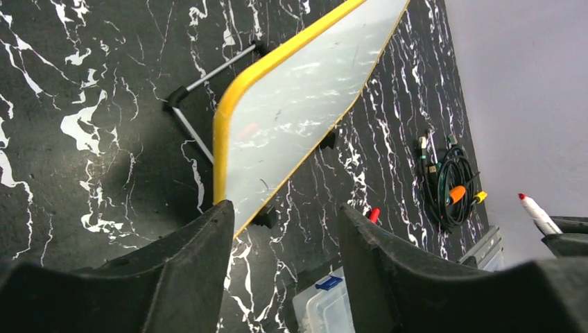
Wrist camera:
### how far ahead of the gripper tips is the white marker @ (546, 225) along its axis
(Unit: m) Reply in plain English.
The approach depth from the fingertips to the white marker @ (546, 225) is about 0.036 m.

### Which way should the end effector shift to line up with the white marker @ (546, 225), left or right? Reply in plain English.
Relative to the end effector, the white marker @ (546, 225) falls on the right.

